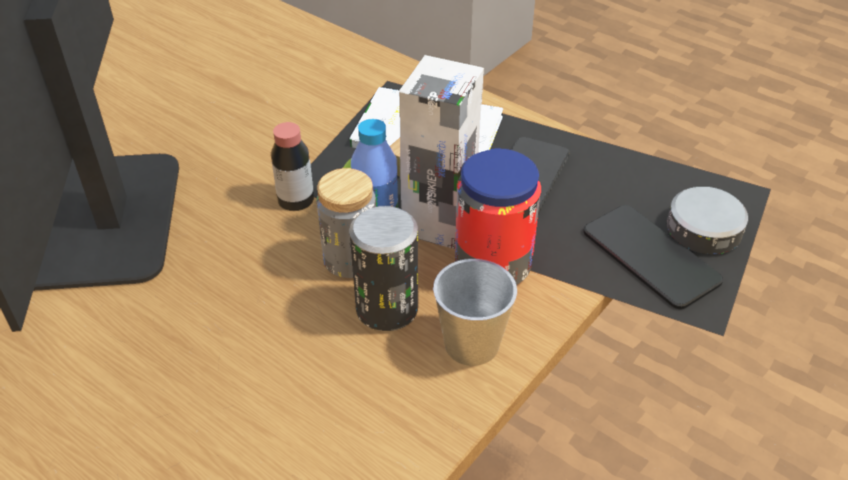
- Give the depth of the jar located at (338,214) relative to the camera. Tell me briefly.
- 909 millimeters, roughly.
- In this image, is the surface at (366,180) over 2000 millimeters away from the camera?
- No.
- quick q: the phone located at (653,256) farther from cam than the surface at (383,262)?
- Yes.
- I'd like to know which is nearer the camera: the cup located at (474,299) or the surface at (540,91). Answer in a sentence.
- The cup located at (474,299) is in front.
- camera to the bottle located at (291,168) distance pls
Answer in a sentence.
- The bottle located at (291,168) sits about 1010 millimeters away.
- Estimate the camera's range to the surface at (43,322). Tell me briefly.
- Roughly 931 millimeters from the viewpoint.
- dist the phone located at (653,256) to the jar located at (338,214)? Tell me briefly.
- 355 millimeters or so.
